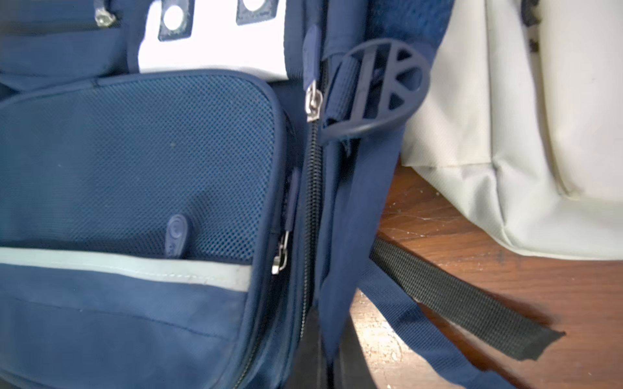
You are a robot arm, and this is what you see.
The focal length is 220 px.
Is the surface at x=184, y=181 more in the foreground than the surface at x=84, y=165? Yes or no?
yes
Which of the two, the surface at x=416, y=221 or the surface at x=513, y=232, is further from the camera? Reply in plain English.
Of the surface at x=416, y=221 and the surface at x=513, y=232, the one with the larger depth is the surface at x=416, y=221.
I need the actual distance from the surface at x=513, y=232 to the surface at x=84, y=165, not the on-screen one. Report lengths in m. Reply in plain English.
A straight line from the surface at x=513, y=232 to the surface at x=84, y=165 would be 0.268 m long.
Which is at less depth: the surface at x=501, y=49 or the surface at x=305, y=334? Reply in plain English.
Between the surface at x=501, y=49 and the surface at x=305, y=334, the one more in the foreground is the surface at x=305, y=334.
In three-dimensional space, how far apart are the surface at x=305, y=334 and the surface at x=501, y=49 in m? Reply in plain English.
The distance of the surface at x=305, y=334 from the surface at x=501, y=49 is about 0.166 m.
How far does the surface at x=106, y=319 lie from the point of view of this shot in m? Reply in plain English.
The camera depth at the surface at x=106, y=319 is 0.117 m.
Taking depth into account, what's the distance between the surface at x=106, y=319 and the surface at x=184, y=181 in m? Reply in plain English.
The surface at x=184, y=181 lies at a distance from the surface at x=106, y=319 of about 0.080 m.
